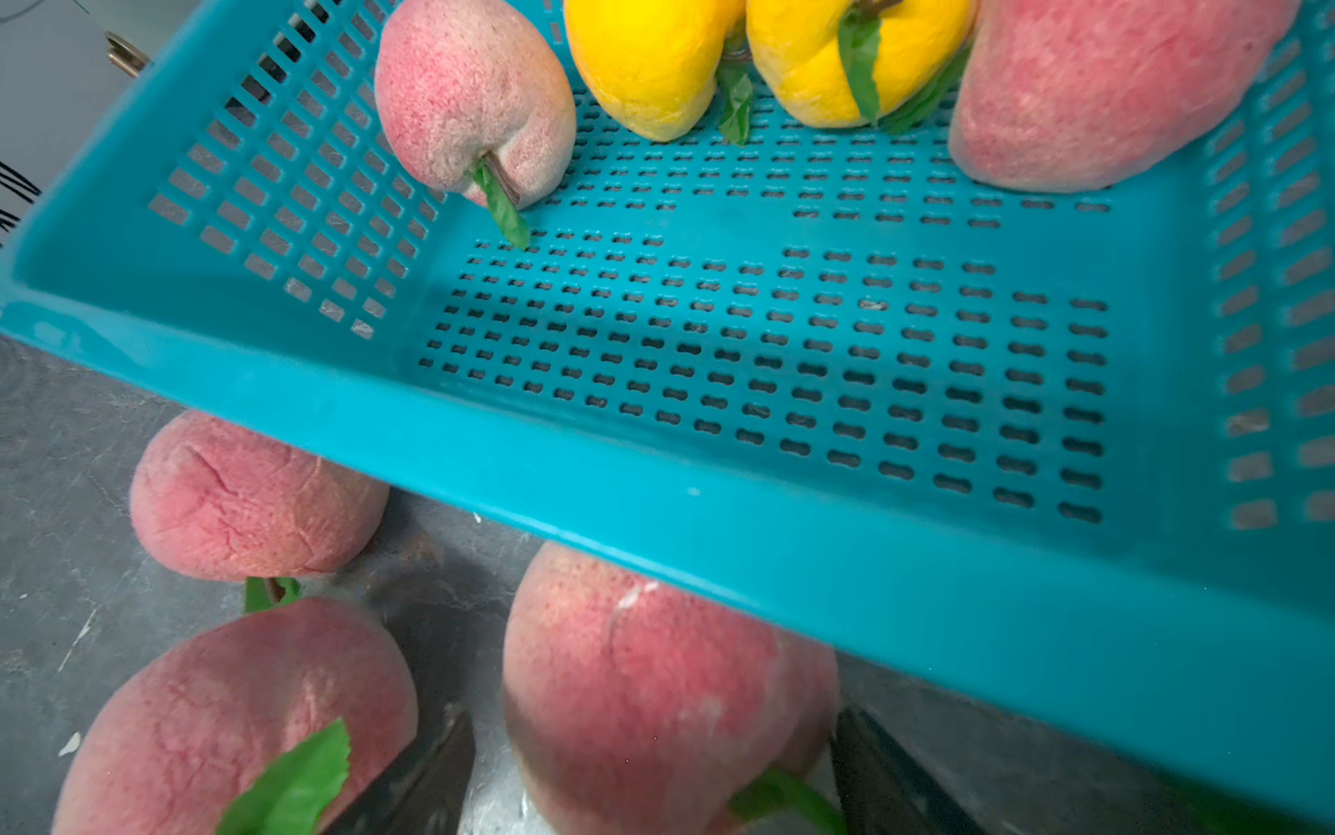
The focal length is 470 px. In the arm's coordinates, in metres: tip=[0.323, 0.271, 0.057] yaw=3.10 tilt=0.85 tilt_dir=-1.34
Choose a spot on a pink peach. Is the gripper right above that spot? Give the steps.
Pink peach: at (636, 666)
Going straight down, the gripper lands at: (656, 682)
Offset right in the picture ≈ 0.003 m
Offset up in the picture ≈ 0.005 m
Picture right, in the arm's axes = (cos(yaw), sin(yaw)) = (cos(3.10), sin(3.10)) = (-0.999, 0.042)
Picture up, in the arm's axes = (-sin(yaw), cos(yaw)) = (-0.042, -0.999)
Move = offset right * picture right + offset up * picture up = 0.003 * (-0.999, 0.042) + 0.005 * (-0.042, -0.999) = (-0.003, -0.005) m
Target = tip + move = (0.323, 0.271) + (-0.003, -0.005) = (0.320, 0.266) m
Length of the move = sqrt((-0.003)^2 + (-0.005)^2) = 0.006 m
Lined up (within 0.02 m)? 0.006 < 0.02, so yes
